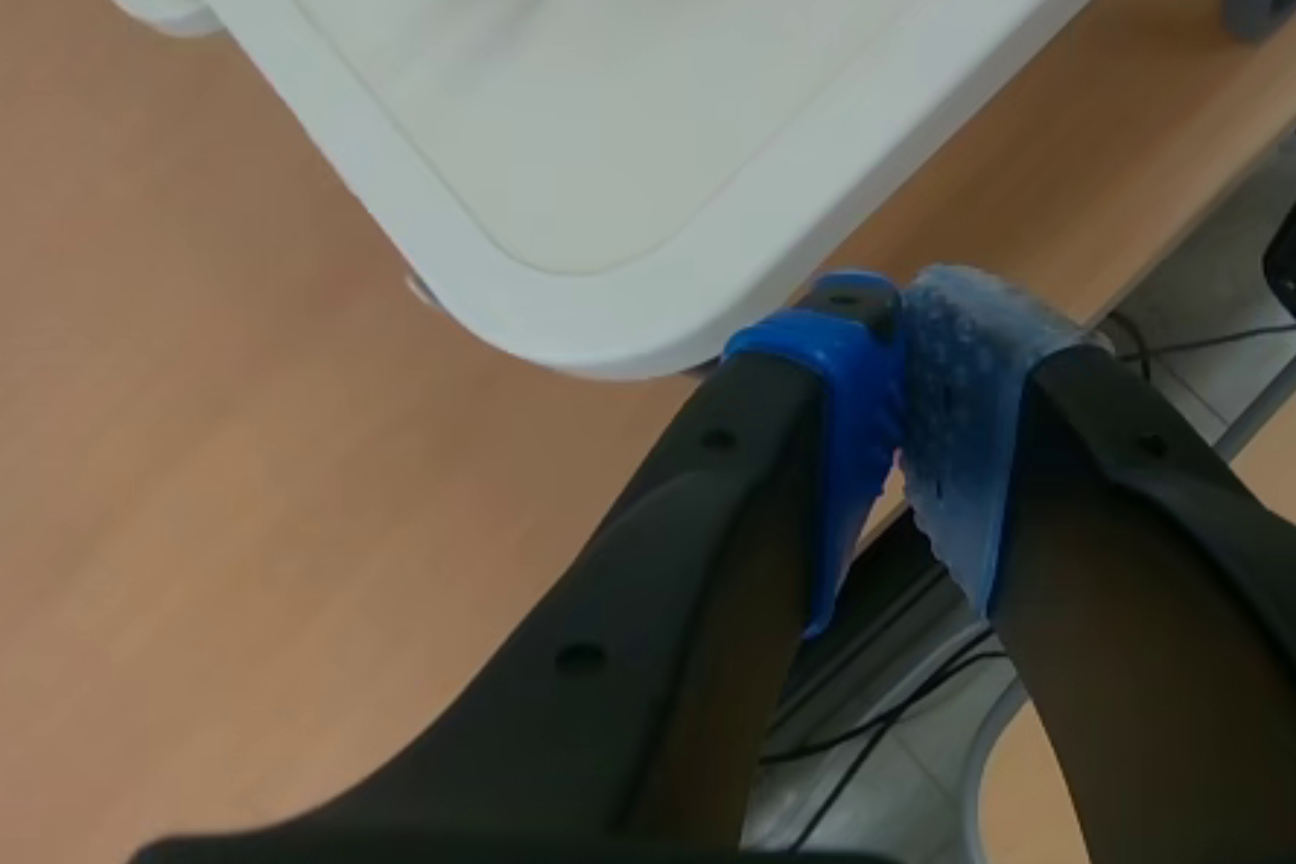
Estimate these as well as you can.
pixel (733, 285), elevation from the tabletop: 8.3 in
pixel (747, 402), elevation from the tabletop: 14.7 in
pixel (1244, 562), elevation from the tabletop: 15.2 in
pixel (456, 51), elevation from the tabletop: 8.5 in
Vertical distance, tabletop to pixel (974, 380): 14.0 in
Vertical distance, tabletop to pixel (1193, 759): 15.0 in
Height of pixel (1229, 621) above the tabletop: 15.3 in
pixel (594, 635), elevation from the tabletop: 15.8 in
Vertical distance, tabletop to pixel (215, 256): 0.0 in
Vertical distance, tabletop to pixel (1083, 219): 0.0 in
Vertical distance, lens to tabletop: 18.5 in
